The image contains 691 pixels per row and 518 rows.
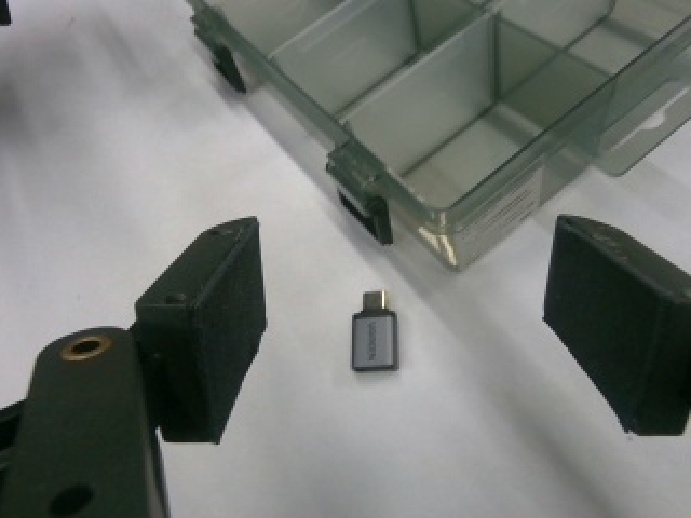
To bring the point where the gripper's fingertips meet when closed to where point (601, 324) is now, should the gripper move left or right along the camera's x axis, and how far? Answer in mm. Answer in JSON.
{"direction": "right", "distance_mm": 30}

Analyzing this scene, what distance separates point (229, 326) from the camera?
0.264 ft

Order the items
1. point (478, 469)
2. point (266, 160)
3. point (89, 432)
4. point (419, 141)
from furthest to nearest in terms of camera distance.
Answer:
point (266, 160)
point (419, 141)
point (478, 469)
point (89, 432)

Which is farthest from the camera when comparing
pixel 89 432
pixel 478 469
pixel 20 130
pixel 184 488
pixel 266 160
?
pixel 20 130

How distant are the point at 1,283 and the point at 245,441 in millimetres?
151

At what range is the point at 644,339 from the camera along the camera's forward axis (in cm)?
7.0

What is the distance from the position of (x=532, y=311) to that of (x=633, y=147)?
55 mm

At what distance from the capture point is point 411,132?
0.167 metres

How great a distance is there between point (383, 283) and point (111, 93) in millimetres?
206

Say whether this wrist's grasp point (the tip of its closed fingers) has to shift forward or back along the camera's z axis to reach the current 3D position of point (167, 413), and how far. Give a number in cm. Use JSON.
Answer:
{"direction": "back", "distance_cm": 3.7}

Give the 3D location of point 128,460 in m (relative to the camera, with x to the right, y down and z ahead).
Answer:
(-0.023, 0.022, 0.051)

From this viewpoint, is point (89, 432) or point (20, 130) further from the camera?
point (20, 130)

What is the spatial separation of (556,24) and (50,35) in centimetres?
32.3

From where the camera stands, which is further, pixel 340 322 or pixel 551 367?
pixel 340 322

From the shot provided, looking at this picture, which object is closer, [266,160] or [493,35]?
[493,35]

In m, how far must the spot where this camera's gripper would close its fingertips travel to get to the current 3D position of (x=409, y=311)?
0.046

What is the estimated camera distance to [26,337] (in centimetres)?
20.3

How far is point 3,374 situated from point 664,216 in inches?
10.05

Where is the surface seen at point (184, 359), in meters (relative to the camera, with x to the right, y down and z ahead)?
(-0.024, 0.015, 0.071)

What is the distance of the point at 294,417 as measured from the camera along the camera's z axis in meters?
0.151

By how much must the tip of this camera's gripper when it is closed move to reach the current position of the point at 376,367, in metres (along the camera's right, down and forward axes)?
(-0.005, 0.026, 0.035)

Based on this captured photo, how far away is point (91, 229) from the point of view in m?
0.221

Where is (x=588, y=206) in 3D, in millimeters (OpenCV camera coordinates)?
(83, -18, 155)

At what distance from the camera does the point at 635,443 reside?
11.9 cm

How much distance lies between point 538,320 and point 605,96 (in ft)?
0.221

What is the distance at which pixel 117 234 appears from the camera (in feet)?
0.704

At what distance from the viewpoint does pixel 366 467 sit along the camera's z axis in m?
0.138
